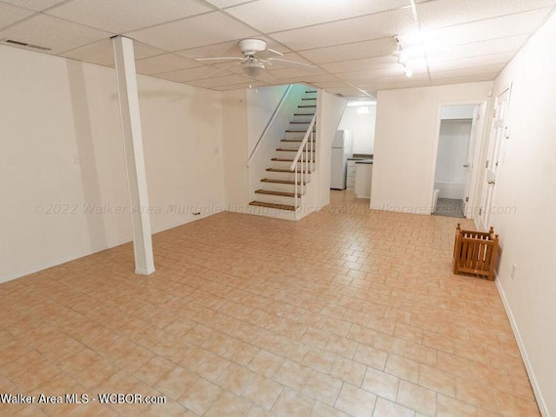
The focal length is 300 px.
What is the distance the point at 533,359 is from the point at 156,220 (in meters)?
4.64

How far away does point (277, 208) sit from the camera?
5606 mm

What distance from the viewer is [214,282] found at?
3.14 metres

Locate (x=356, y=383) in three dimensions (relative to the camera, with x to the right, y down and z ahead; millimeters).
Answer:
(480, 1077, 1847)

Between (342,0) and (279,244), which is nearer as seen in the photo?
(342,0)

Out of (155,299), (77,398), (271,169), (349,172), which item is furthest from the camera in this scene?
(349,172)

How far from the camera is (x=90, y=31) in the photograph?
8.55 ft

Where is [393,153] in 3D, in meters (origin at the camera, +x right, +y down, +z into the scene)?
(2.28, -1.08, 5.95)

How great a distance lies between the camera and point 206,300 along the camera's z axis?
2.79 m

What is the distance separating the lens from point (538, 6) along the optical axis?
84.9 inches

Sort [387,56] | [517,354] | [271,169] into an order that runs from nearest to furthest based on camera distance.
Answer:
[517,354] → [387,56] → [271,169]

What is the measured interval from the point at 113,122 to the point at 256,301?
3051 millimetres

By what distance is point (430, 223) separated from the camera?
529cm

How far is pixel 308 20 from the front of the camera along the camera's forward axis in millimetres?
2338

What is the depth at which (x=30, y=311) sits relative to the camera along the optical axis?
8.56 ft

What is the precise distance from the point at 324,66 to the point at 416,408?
11.9 feet

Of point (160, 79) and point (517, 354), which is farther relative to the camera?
point (160, 79)

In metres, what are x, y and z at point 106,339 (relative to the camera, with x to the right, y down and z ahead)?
(-1.31, 0.99, 2.25)

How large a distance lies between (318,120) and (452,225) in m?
3.06

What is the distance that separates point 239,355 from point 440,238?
3.65 metres

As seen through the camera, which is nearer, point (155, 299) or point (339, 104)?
point (155, 299)

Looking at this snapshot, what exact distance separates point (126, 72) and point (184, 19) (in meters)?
0.89

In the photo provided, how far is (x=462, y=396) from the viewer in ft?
5.73
